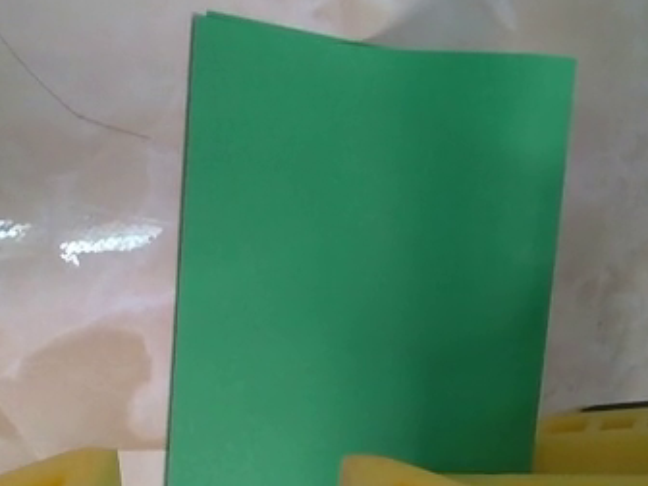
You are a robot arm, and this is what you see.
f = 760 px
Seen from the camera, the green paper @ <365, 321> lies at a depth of 16.8cm.
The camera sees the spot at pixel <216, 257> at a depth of 15.2cm.
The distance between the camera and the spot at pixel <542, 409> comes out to 22.1cm.
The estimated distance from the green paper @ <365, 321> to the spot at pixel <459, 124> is 4.9cm.
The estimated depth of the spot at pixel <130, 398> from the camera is 14.7cm.
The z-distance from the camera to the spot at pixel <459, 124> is 17.6cm.
